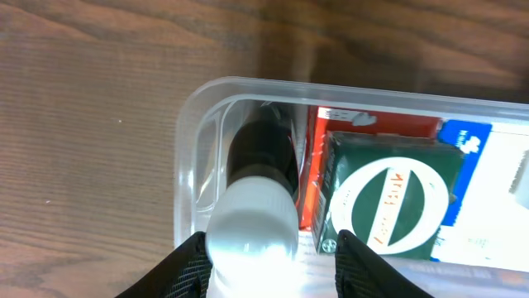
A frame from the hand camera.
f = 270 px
Question: To get the tool pointing straight at the small green box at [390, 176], which way do I go and by how much in meters?
Answer: 0.060 meters right; 0.004 meters up.

Question: Forward distance along the tool axis, fingertips to the small green box in meters?
Answer: 0.039 meters.

